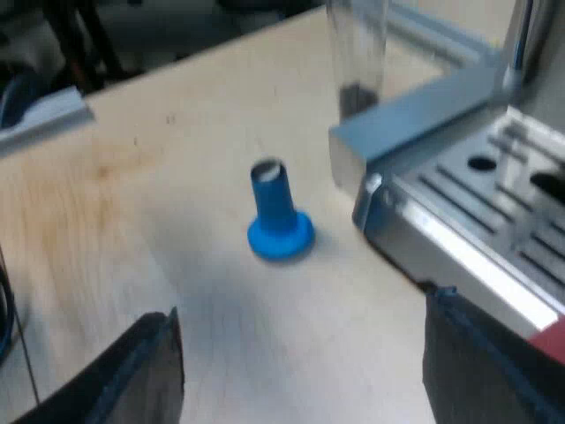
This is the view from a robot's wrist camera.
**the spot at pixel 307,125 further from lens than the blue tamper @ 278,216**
Yep

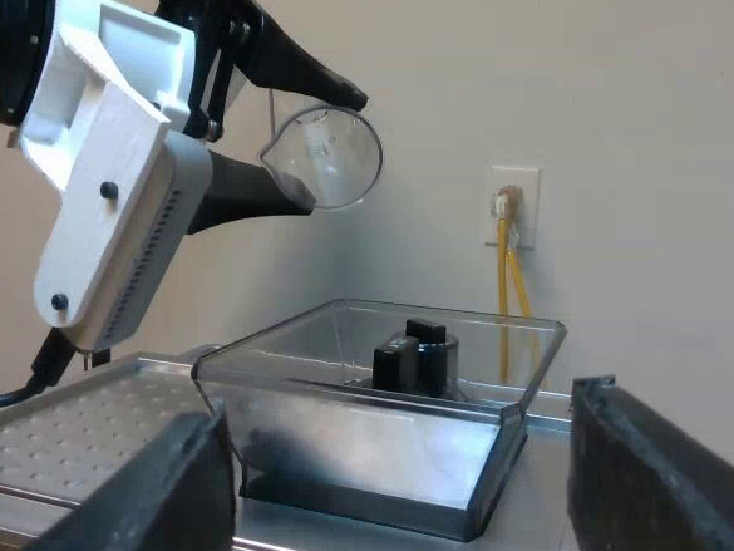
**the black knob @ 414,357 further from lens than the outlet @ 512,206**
Nope

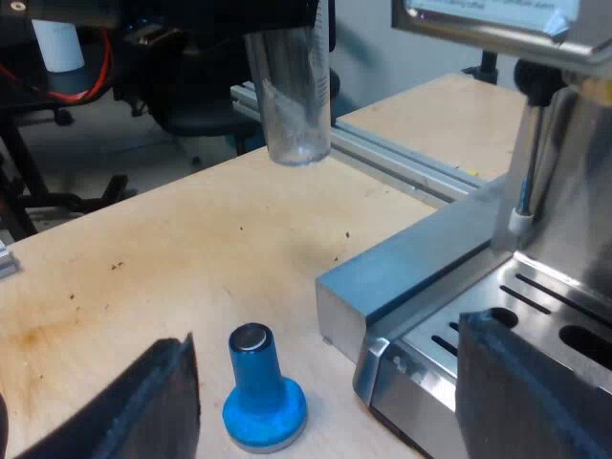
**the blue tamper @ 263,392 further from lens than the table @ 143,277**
Nope

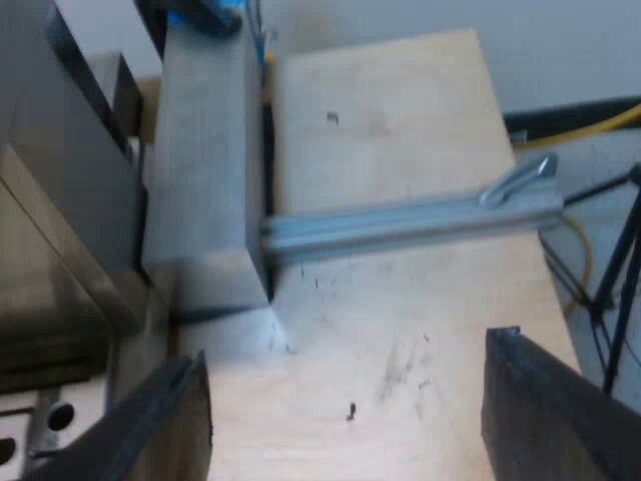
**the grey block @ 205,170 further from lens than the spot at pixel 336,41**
Nope

